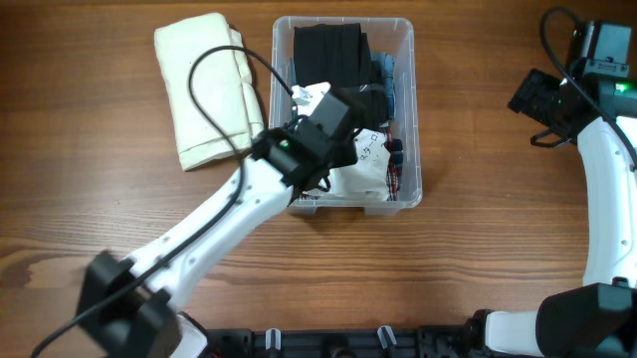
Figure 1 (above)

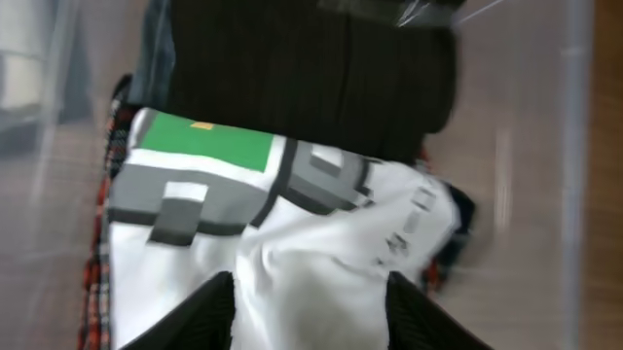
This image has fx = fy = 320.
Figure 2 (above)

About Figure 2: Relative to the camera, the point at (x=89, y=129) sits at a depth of 22.3 cm.
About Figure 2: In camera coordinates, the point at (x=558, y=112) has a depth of 35.2 cm.
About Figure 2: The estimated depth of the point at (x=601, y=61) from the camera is 37.8 cm.
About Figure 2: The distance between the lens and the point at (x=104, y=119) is 22.7 cm.
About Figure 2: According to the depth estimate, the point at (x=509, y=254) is 31.9 cm from the camera.
